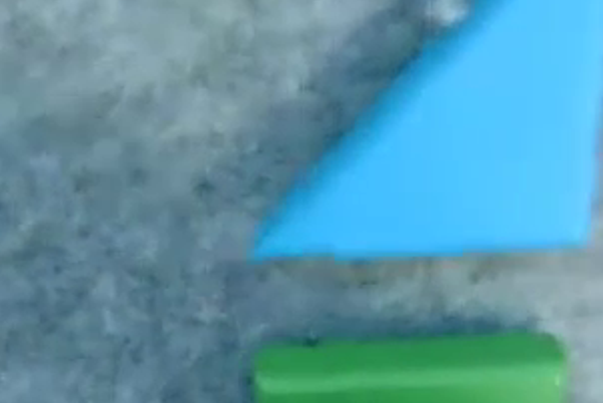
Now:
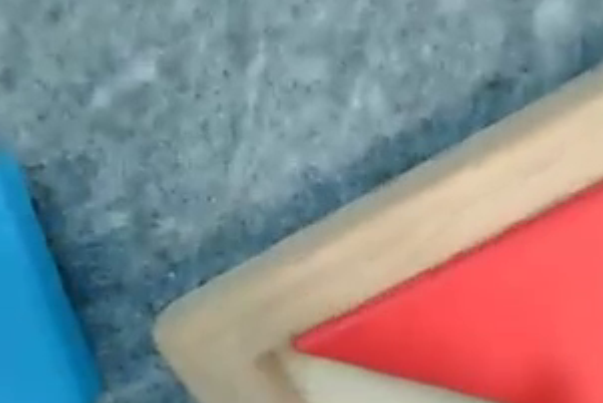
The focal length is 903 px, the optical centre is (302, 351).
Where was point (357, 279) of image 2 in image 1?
out of view
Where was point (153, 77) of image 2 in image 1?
out of view
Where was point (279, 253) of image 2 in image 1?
out of view
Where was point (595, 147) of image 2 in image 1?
out of view
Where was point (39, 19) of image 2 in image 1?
out of view
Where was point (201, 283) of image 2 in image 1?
out of view
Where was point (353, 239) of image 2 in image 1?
out of view
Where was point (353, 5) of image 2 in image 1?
out of view
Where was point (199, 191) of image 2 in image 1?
out of view
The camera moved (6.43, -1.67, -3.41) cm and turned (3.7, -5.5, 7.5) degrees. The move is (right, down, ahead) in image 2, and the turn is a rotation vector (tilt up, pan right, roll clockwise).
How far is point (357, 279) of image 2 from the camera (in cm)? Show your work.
Same point in image 1: out of view, so can't triangulate
Depth ≈ 11.2 cm
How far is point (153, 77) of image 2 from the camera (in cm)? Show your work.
Same point in image 1: out of view, so can't triangulate
Depth ≈ 10.9 cm
